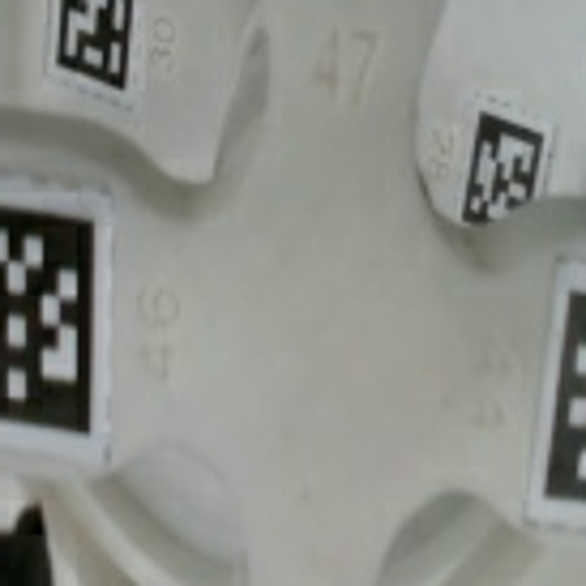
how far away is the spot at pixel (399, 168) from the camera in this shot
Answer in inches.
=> 3.8 in
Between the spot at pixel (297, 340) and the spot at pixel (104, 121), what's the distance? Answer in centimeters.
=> 12.2 cm
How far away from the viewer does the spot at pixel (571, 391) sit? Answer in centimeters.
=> 10.5 cm
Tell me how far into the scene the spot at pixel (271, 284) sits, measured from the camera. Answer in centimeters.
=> 10.0 cm
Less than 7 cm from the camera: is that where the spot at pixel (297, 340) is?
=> No
